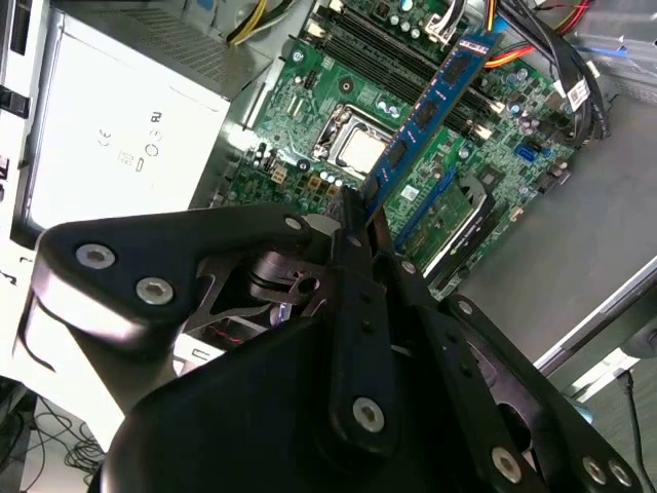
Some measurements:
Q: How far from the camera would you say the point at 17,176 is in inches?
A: 7.9
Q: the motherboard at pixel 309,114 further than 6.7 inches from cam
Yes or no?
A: yes
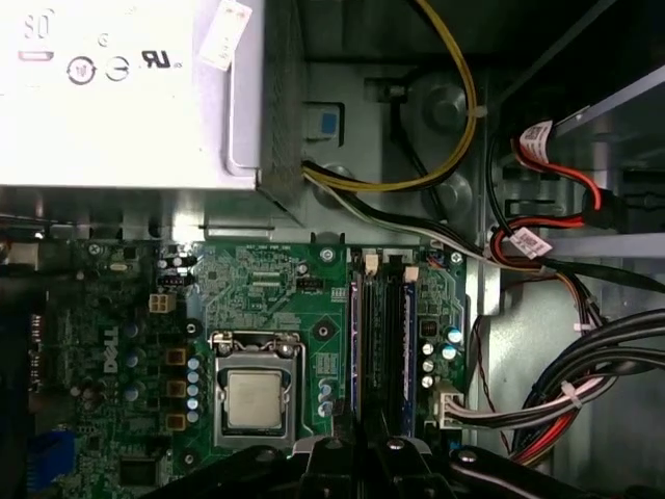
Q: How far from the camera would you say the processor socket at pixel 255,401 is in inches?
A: 9.0
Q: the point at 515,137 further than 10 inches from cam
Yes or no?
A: no
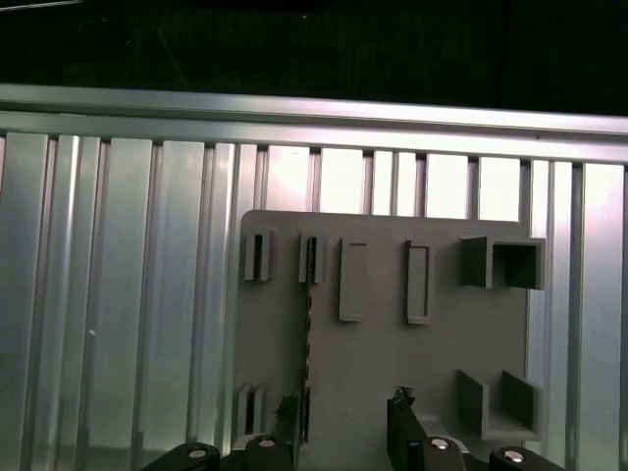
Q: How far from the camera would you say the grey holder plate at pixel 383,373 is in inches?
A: 11.0
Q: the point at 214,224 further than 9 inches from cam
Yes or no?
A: yes
